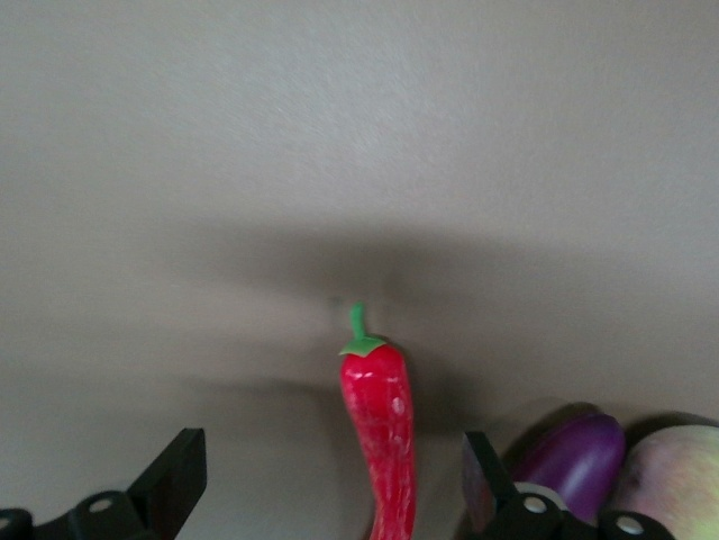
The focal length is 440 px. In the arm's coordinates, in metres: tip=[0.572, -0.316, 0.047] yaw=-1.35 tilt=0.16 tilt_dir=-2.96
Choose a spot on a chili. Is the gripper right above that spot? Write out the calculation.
Chili: at (380, 433)
Where the gripper would land: (341, 382)
Offset right in the image: about 0.017 m
Offset up in the image: about -0.023 m
Image right, in the arm's axes = (cos(yaw), sin(yaw)) = (cos(-1.35), sin(-1.35)) = (0.219, -0.976)
Image up, in the arm's axes = (-sin(yaw), cos(yaw)) = (0.976, 0.219)
Move = offset right * image right + offset up * image up = 0.017 * (0.219, -0.976) + (-0.023) * (0.976, 0.219) = (-0.019, -0.022) m
Goal = tip + move = (0.572, -0.316) + (-0.019, -0.022) = (0.553, -0.338) m
Length of the move = sqrt((-0.019)^2 + (-0.022)^2) = 0.029 m
Lined up (within 0.02 m)? 0.029 >= 0.02, so no
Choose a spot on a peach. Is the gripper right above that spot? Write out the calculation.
Peach: at (674, 477)
Where the gripper would land: (341, 382)
Offset right in the image: about 0.143 m
Offset up in the image: about -0.031 m
Image right, in the arm's axes = (cos(yaw), sin(yaw)) = (cos(-1.35), sin(-1.35)) = (0.219, -0.976)
Image up, in the arm's axes = (-sin(yaw), cos(yaw)) = (0.976, 0.219)
Move = offset right * image right + offset up * image up = 0.143 * (0.219, -0.976) + (-0.031) * (0.976, 0.219) = (0.001, -0.146) m
Goal = tip + move = (0.572, -0.316) + (0.001, -0.146) = (0.573, -0.462) m
Length of the move = sqrt(0.001^2 + (-0.146)^2) = 0.146 m
Lined up (within 0.02 m)? 0.146 >= 0.02, so no
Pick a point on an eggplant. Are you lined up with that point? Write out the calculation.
Eggplant: at (574, 457)
Where the gripper would land: (341, 382)
Offset right in the image: about 0.109 m
Offset up in the image: about -0.033 m
Image right, in the arm's axes = (cos(yaw), sin(yaw)) = (cos(-1.35), sin(-1.35)) = (0.219, -0.976)
Image up, in the arm's axes = (-sin(yaw), cos(yaw)) = (0.976, 0.219)
Move = offset right * image right + offset up * image up = 0.109 * (0.219, -0.976) + (-0.033) * (0.976, 0.219) = (-0.008, -0.114) m
Goal = tip + move = (0.572, -0.316) + (-0.008, -0.114) = (0.564, -0.430) m
Length of the move = sqrt((-0.008)^2 + (-0.114)^2) = 0.114 m
Lined up (within 0.02 m)? 0.114 >= 0.02, so no
